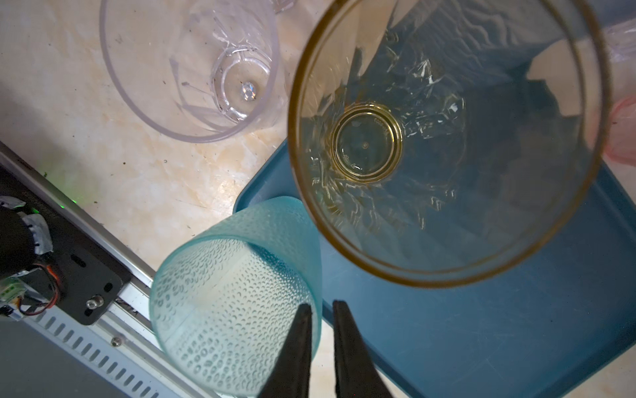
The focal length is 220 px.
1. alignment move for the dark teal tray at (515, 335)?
right 20.6 cm; down 14.0 cm
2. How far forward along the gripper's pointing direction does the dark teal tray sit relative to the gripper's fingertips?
8.9 cm
